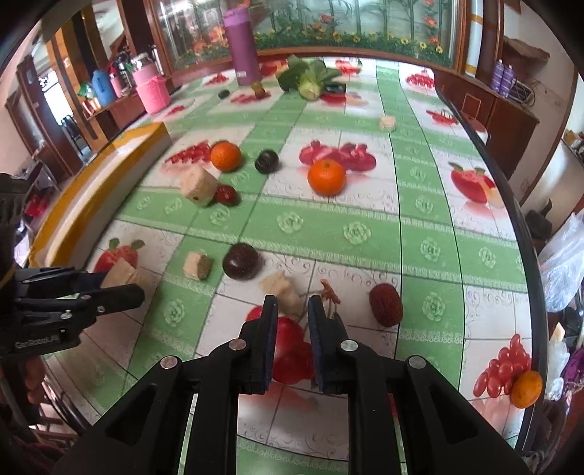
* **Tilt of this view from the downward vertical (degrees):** 35 degrees
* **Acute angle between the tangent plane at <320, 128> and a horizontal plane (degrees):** 0 degrees
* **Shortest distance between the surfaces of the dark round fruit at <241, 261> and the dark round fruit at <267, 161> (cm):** 10 cm
